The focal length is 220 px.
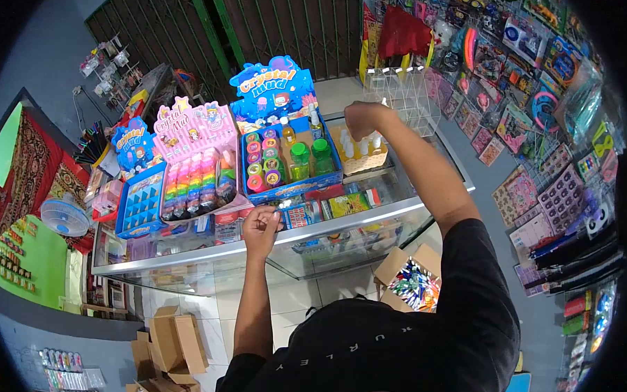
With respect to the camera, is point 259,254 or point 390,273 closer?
point 259,254

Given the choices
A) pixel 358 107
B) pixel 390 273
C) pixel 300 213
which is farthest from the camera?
pixel 390 273

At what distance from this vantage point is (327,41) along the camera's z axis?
1.931 m

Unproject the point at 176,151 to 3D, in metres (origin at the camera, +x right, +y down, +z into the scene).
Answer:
(-0.443, -0.148, 0.584)

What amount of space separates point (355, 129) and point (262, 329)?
1.568 feet

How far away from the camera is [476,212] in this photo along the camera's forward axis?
0.282 metres

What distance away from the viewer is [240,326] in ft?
1.239

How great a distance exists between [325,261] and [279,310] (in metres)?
0.490

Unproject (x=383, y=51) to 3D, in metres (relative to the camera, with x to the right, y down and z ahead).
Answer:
(0.690, -1.400, 1.652)

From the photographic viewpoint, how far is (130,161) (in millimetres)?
573

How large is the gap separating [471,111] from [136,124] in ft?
5.843

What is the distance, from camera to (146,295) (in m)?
1.430

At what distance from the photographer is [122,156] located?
1.832 feet

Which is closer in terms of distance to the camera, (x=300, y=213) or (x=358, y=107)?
(x=358, y=107)

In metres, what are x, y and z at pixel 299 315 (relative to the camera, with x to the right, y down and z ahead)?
(-0.088, 0.804, 1.280)

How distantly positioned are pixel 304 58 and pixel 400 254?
7.267 feet

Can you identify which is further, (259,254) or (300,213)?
(300,213)

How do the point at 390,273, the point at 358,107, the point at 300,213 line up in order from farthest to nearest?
the point at 390,273
the point at 300,213
the point at 358,107

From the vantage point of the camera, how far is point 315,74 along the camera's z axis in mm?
2338

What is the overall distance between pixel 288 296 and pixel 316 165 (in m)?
1.110

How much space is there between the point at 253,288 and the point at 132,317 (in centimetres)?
210.0

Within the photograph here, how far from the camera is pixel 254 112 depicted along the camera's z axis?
0.570m

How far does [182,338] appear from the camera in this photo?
1031 mm
